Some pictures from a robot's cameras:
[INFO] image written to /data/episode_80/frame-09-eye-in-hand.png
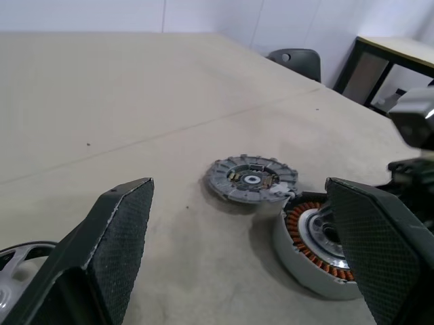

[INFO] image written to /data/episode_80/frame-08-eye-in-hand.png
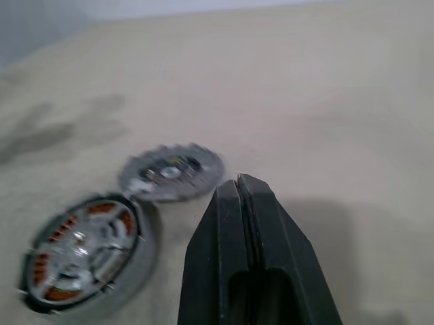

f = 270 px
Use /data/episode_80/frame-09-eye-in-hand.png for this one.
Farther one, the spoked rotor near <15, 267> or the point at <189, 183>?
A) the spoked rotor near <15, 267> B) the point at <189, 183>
B) the point at <189, 183>
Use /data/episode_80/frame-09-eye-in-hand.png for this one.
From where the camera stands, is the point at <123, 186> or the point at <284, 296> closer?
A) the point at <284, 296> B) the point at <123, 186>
B) the point at <123, 186>
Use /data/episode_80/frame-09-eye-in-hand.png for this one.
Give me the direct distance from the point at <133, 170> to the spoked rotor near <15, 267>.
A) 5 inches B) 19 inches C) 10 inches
A) 5 inches
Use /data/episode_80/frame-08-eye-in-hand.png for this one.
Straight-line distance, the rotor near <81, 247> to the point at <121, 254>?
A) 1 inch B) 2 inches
A) 1 inch
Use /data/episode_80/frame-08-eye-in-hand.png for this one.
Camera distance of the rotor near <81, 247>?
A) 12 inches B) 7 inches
B) 7 inches
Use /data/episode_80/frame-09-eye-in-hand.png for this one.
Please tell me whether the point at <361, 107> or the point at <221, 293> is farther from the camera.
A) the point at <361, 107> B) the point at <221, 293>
A) the point at <361, 107>
